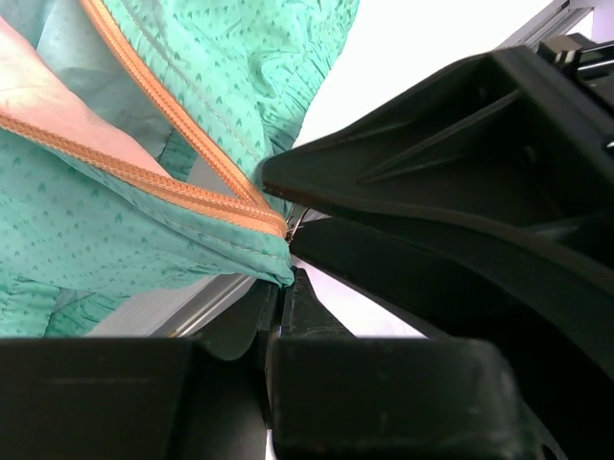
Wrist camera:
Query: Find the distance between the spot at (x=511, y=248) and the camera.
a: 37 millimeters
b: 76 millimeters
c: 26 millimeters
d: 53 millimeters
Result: b
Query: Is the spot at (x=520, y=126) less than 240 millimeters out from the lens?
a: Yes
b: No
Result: a
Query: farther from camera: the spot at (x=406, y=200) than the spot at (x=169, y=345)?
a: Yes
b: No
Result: a
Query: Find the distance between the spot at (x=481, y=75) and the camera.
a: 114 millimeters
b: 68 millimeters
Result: a
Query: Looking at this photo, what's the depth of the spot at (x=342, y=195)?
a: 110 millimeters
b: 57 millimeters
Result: a
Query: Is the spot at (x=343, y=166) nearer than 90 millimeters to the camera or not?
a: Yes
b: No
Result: b
